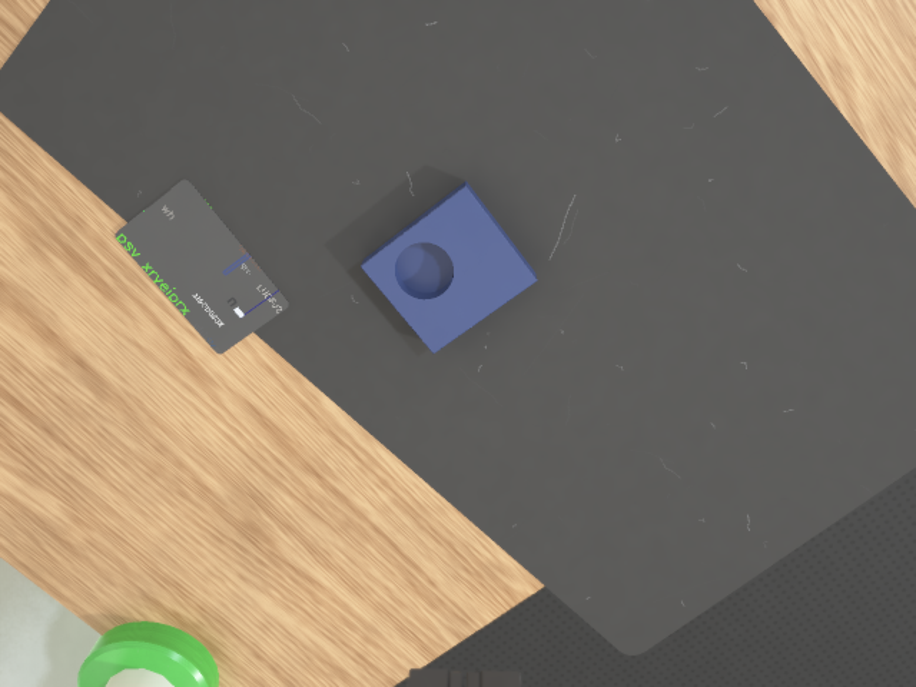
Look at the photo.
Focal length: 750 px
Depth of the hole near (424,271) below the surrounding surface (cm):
1.2
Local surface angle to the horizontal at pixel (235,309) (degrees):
0
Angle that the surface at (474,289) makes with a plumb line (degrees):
90
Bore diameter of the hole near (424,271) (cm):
3.1
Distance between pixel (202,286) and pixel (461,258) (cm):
14.6
